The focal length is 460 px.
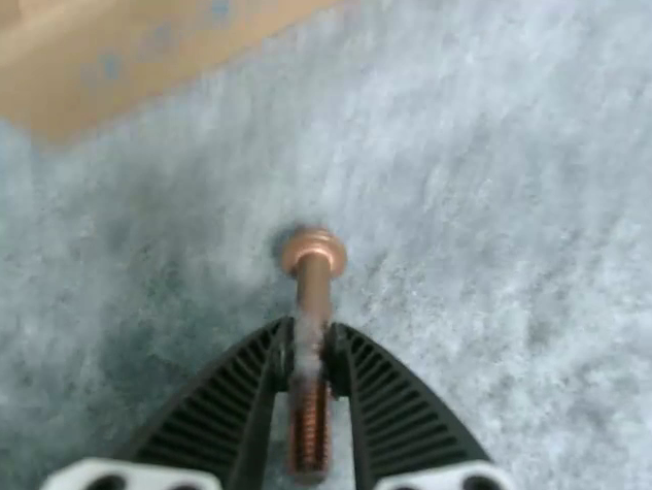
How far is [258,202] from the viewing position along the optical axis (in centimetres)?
17.7

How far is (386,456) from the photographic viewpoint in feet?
0.266

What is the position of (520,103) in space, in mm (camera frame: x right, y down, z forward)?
(71, -51, 168)

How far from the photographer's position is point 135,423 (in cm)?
16.4

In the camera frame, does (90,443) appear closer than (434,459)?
No

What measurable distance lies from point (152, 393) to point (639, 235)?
17.2 centimetres

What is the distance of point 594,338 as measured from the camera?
0.144 meters

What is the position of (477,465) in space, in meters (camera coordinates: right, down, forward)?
(0.025, 0.036, 0.076)

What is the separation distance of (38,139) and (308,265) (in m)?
0.140

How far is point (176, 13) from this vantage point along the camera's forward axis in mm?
167

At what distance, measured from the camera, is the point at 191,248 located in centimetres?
17.7

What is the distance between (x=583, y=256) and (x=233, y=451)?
125 millimetres

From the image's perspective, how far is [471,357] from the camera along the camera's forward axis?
14.9 centimetres

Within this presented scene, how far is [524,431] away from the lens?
141 mm

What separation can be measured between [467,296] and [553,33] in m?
0.105

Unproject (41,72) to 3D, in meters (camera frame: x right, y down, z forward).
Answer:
(-0.101, -0.061, 0.169)

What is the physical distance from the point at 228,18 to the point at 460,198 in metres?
0.110

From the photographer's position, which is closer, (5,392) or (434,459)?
(434,459)

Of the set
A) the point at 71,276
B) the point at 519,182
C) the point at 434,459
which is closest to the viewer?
the point at 434,459

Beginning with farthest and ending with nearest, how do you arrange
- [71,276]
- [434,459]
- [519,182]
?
[71,276]
[519,182]
[434,459]

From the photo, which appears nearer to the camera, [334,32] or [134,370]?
[134,370]

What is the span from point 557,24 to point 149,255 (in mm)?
177

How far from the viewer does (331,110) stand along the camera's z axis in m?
0.181
